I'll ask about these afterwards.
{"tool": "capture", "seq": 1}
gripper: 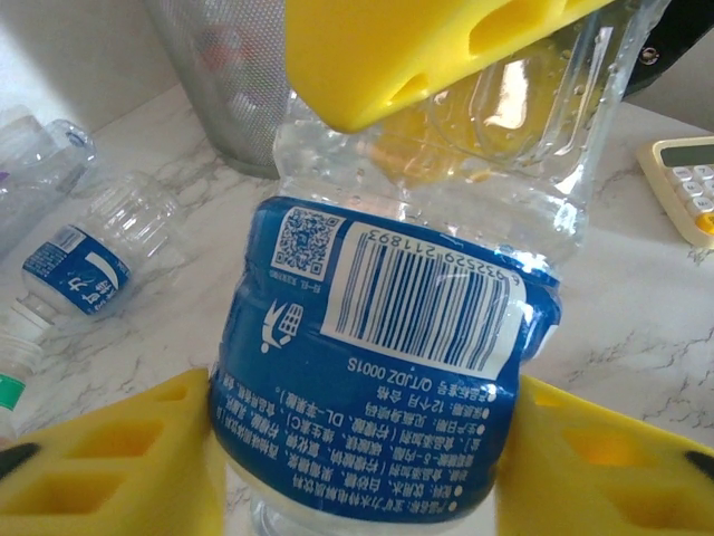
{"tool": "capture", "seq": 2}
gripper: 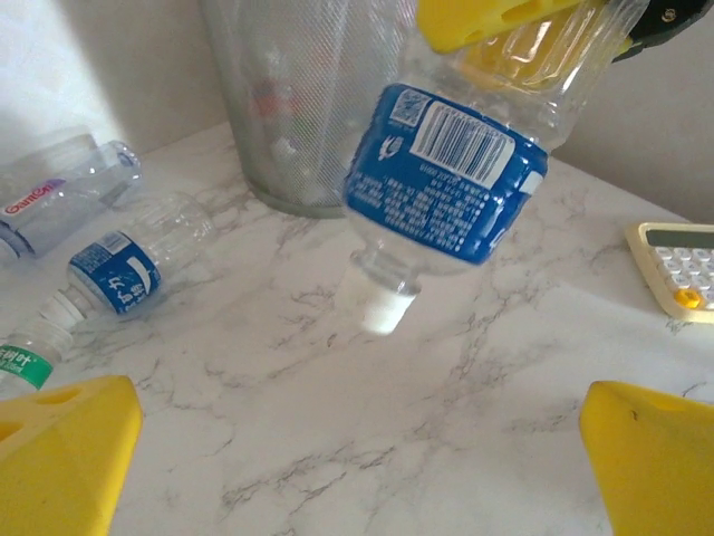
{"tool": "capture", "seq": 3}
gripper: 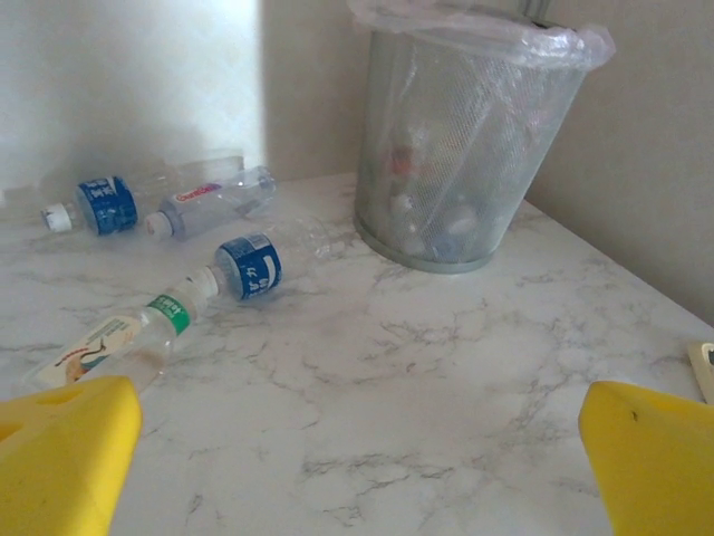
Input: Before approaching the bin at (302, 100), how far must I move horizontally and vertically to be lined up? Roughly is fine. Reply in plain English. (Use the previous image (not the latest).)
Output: Translate 5cm to the left and 1cm up.
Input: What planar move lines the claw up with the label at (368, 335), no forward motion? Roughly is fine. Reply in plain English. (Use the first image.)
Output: Roughly 0cm to the right and 3cm up.
